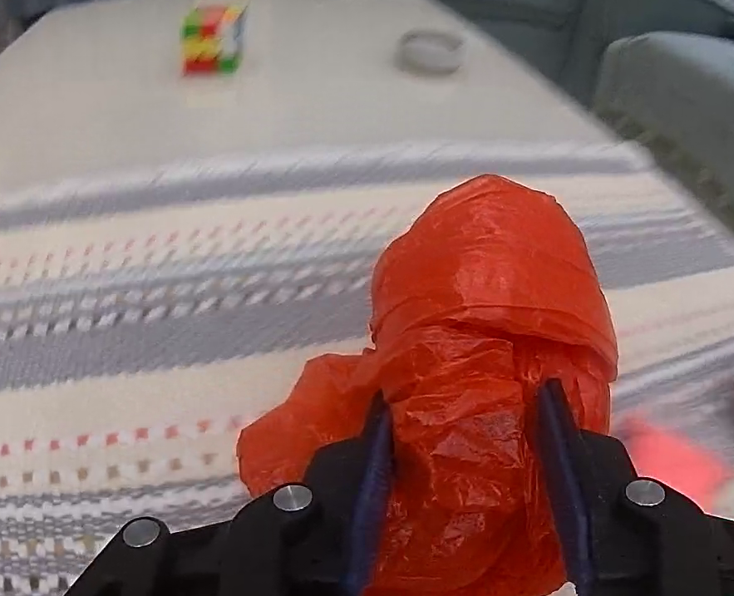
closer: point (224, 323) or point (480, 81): point (224, 323)
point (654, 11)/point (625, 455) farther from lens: point (654, 11)
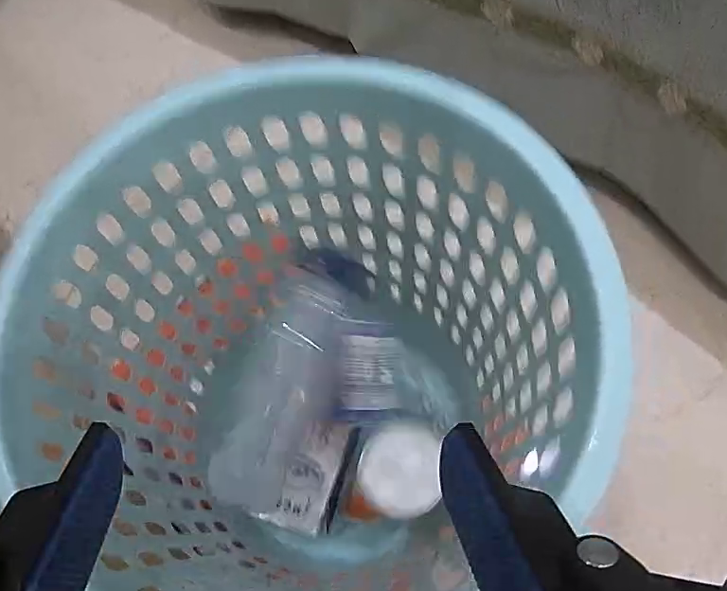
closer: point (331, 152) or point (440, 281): point (331, 152)
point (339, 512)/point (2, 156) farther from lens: point (2, 156)
